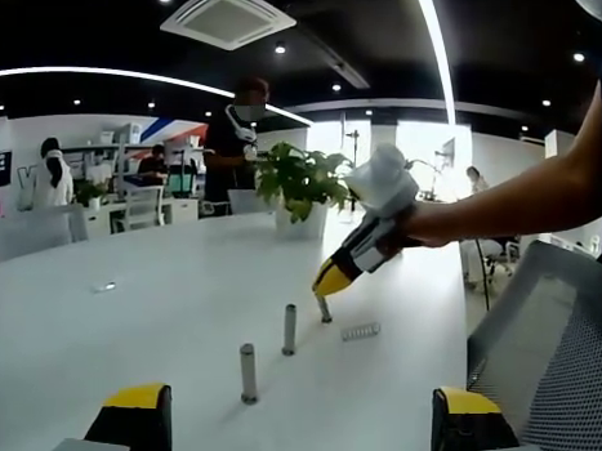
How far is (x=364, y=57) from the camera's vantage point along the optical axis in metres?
3.679

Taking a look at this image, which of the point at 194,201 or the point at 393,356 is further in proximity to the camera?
the point at 194,201

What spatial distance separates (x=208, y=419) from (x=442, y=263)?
0.735 m

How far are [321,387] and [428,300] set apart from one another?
0.308 metres

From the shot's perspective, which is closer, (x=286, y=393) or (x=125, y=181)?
(x=286, y=393)

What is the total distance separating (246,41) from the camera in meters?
2.296

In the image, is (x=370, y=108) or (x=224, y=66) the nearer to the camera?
(x=224, y=66)

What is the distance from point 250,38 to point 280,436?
9.606 feet

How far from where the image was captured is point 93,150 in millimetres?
3768

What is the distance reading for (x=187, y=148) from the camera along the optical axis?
409.8cm

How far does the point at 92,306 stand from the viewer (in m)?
0.343

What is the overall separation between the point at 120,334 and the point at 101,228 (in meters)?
2.793

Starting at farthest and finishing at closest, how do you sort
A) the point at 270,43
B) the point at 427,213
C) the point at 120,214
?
the point at 270,43, the point at 120,214, the point at 427,213

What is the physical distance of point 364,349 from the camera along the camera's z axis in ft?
0.965

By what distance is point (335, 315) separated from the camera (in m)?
0.383

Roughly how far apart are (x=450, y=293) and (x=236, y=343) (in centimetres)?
42.6

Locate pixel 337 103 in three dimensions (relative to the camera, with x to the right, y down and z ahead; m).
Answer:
(0.722, -2.560, 5.281)

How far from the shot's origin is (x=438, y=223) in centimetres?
29.6

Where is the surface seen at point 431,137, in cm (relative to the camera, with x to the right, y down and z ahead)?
(251.4, -181.8, 477.4)

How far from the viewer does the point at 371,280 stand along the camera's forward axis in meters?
0.552

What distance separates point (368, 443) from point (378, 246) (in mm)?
214

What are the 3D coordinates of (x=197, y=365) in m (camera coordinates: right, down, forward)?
(-0.111, 0.143, 0.246)

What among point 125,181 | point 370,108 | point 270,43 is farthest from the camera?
point 370,108
